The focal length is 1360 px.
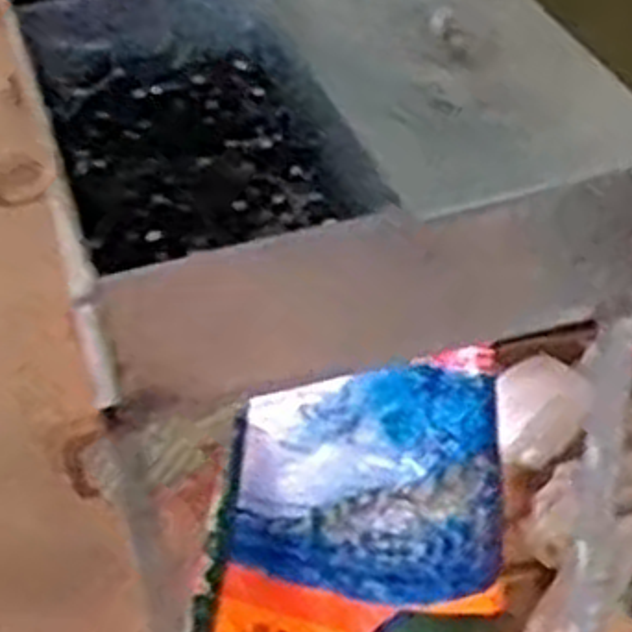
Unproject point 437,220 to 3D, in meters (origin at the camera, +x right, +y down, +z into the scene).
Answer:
(0.079, -0.062, 0.889)

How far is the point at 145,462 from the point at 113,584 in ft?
0.580

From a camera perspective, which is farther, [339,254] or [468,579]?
[468,579]

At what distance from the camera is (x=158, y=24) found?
117.4cm

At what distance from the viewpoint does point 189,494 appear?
1865mm

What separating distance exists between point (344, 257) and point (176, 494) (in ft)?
3.414

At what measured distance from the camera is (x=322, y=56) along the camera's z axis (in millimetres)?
1236

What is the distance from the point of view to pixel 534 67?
97.9cm

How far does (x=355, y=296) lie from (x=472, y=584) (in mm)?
615

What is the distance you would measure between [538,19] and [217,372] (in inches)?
13.55

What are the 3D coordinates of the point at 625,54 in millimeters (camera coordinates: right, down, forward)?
(363, -306, 1613)

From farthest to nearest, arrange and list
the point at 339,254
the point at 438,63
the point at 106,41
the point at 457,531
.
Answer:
1. the point at 457,531
2. the point at 106,41
3. the point at 438,63
4. the point at 339,254

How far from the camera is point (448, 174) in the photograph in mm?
981

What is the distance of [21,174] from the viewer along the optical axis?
248.3 centimetres

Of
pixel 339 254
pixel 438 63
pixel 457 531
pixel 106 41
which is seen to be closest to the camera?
pixel 339 254

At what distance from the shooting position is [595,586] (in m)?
1.259

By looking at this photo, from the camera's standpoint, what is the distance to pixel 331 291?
913 mm

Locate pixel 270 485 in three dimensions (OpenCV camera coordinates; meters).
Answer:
(-0.048, 0.180, 1.447)

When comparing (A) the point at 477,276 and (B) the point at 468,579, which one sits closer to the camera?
(A) the point at 477,276

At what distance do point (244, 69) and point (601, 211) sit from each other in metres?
0.391

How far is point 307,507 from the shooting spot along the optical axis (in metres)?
1.433

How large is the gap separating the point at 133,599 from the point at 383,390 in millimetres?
624

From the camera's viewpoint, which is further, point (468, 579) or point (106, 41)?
point (468, 579)
